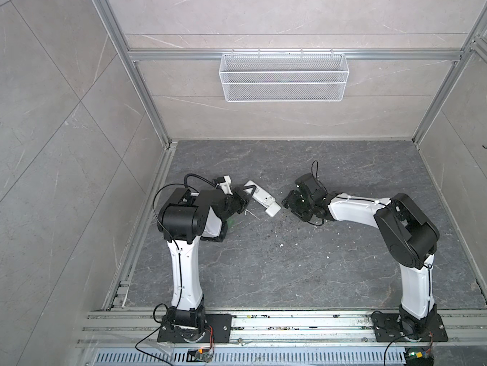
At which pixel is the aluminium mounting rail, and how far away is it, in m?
(466, 327), 0.767 m
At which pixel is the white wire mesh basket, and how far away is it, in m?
(321, 79), 0.902 m
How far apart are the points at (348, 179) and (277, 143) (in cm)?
36.1
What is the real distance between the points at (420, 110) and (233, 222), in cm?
92.0
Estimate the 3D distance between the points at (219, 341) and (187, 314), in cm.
16.2
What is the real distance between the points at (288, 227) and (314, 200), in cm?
22.6
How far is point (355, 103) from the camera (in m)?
1.112
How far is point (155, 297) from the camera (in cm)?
80.8
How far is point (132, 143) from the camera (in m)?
0.997
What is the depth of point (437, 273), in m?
0.862
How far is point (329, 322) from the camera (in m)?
0.768
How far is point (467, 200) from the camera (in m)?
0.972
